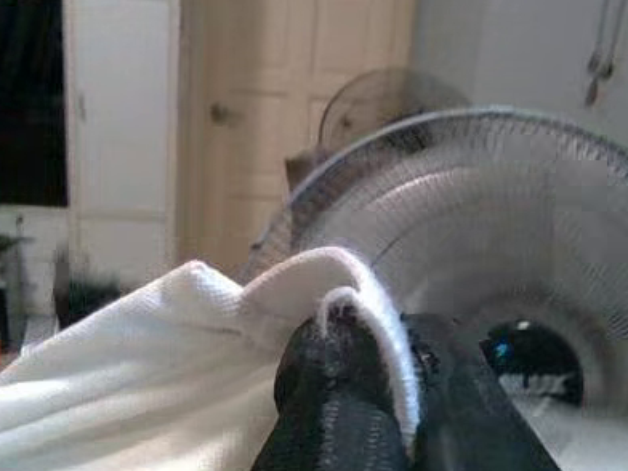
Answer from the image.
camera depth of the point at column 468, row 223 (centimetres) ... 54.8
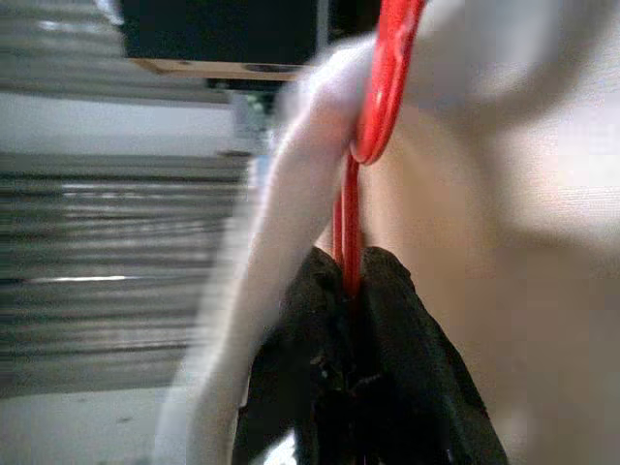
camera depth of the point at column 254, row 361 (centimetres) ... 6.6
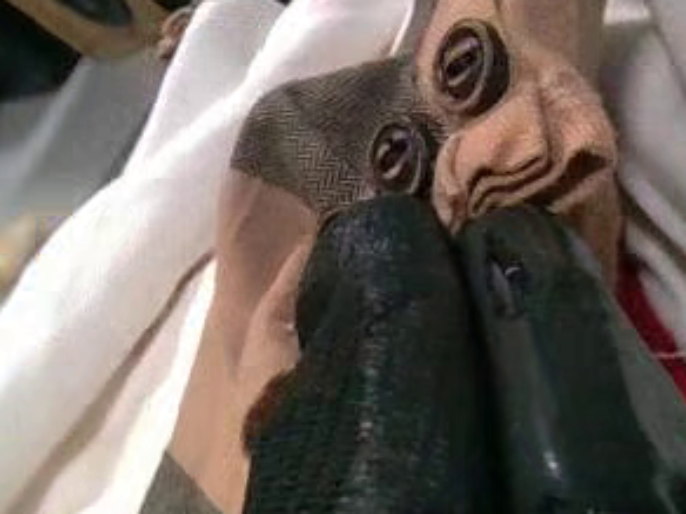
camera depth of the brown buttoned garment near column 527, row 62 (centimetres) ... 10.4
